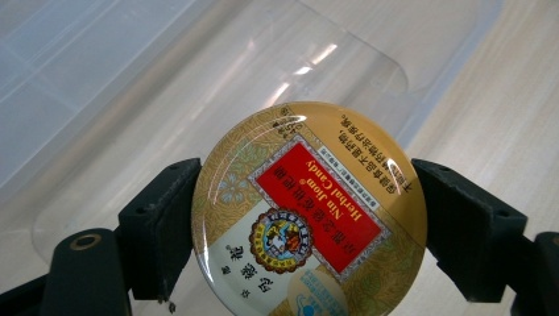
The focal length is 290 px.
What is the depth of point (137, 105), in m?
0.245
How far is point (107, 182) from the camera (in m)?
0.228
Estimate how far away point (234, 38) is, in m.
0.261
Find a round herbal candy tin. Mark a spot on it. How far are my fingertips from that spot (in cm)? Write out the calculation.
Where the fingertips would meet: pixel (305, 174), depth ~ 11.2 cm
Round herbal candy tin: pixel (309, 215), depth ~ 7.9 cm
Ahead = object depth - fingertip depth = 7.9 - 11.2 = -3.3 cm
Right of the fingertips ~ -0.2 cm
Down from the fingertips ~ 0.9 cm
Distance = sqrt(ahead**2 + right**2 + down**2) = sqrt((-3.3)**2 + (-0.2)**2 + 0.9**2) = 3.4 cm
